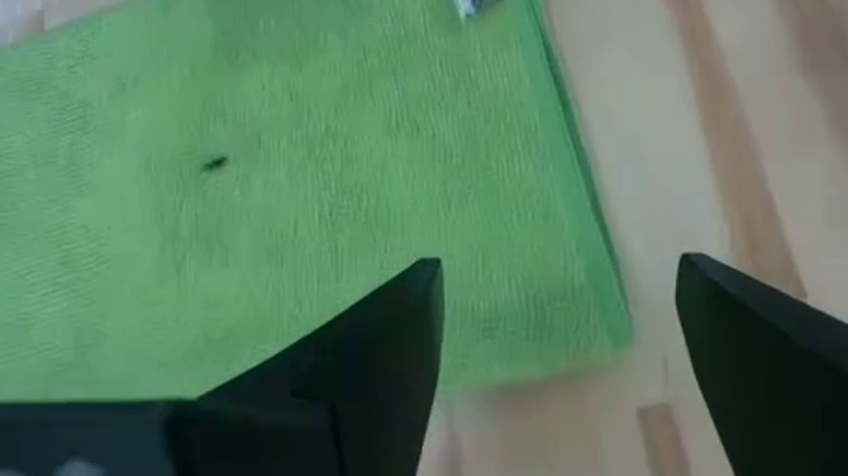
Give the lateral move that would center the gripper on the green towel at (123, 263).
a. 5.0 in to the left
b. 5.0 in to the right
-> a
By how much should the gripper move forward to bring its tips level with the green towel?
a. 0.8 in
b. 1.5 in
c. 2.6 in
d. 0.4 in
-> c
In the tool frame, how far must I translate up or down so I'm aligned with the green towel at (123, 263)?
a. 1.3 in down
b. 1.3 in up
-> a
